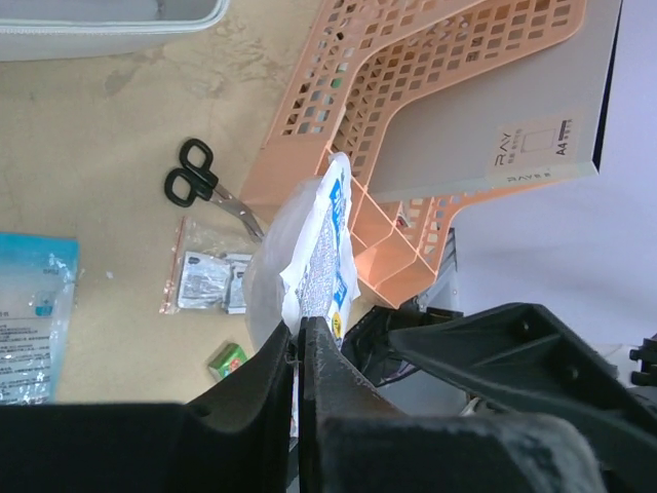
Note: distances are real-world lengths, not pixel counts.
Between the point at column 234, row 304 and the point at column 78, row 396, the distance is 15.8 centimetres.
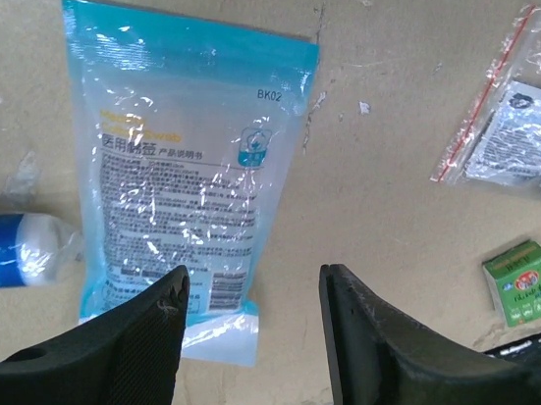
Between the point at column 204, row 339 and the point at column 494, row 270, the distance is 17.9 centimetres.
